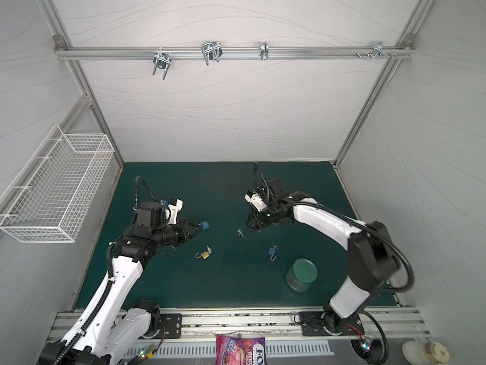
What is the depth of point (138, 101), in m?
0.992
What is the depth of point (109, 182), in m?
1.196
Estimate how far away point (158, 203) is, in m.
0.635
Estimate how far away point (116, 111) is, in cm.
102.2
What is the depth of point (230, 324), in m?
0.770
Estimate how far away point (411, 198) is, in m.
0.803
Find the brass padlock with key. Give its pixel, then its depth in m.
(205, 255), 0.902 m
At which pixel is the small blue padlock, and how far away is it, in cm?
(272, 250), 91.7 cm
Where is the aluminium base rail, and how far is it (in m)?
(199, 323), 0.763 m
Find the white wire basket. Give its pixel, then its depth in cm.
(49, 201), 69.2 cm
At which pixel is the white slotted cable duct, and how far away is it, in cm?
(307, 348), 71.8 cm
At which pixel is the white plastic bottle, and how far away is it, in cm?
(421, 354), 64.8 cm
